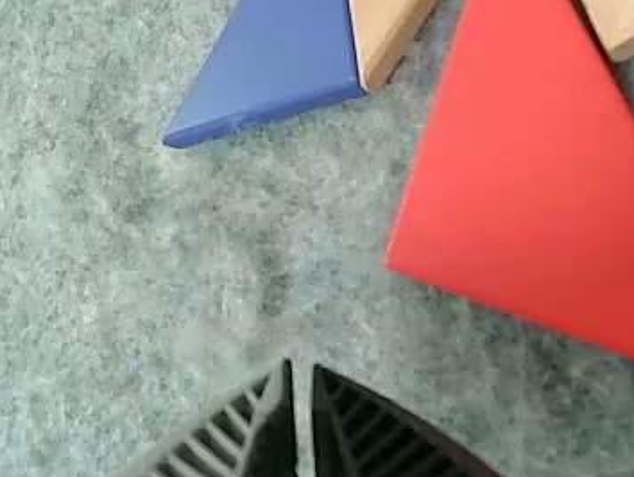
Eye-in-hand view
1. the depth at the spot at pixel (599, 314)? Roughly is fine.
~0.11m
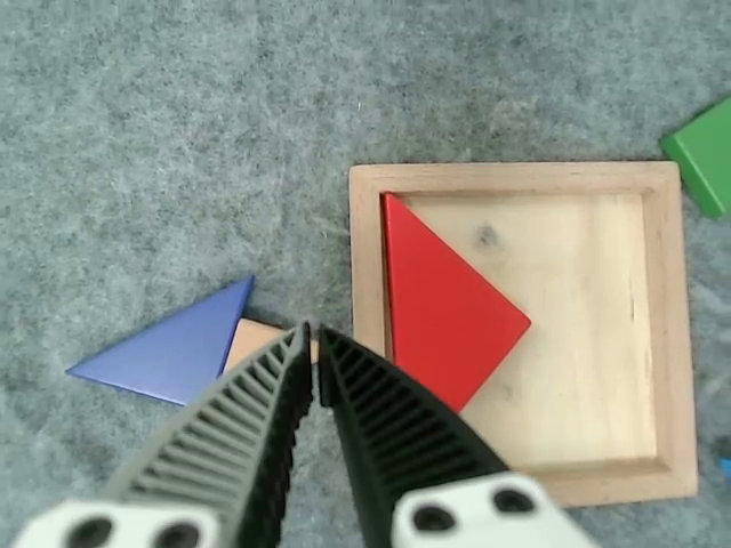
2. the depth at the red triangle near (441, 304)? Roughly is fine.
~0.16m
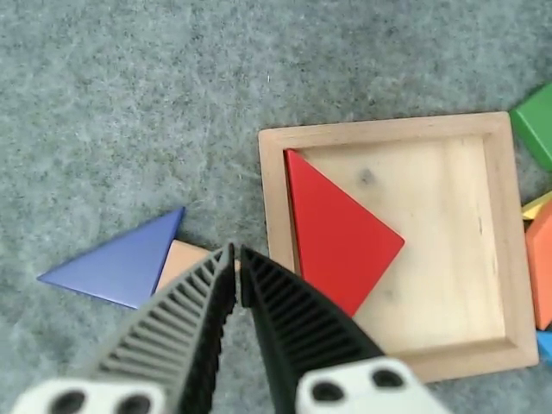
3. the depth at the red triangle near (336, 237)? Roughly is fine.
~0.16m
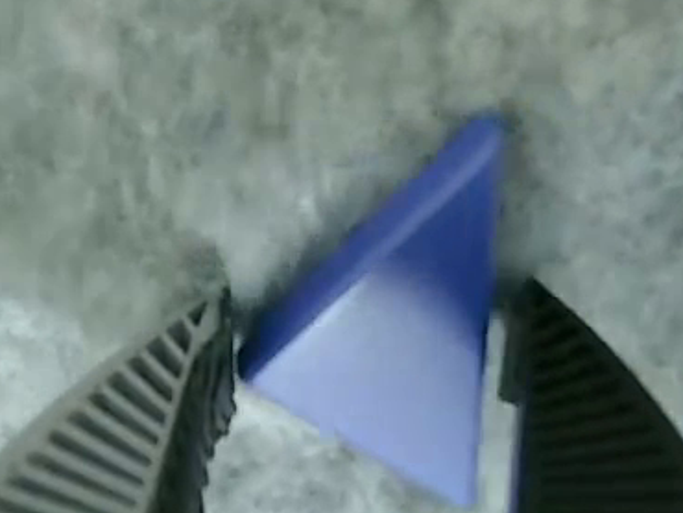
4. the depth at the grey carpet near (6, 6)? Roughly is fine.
~0.11m
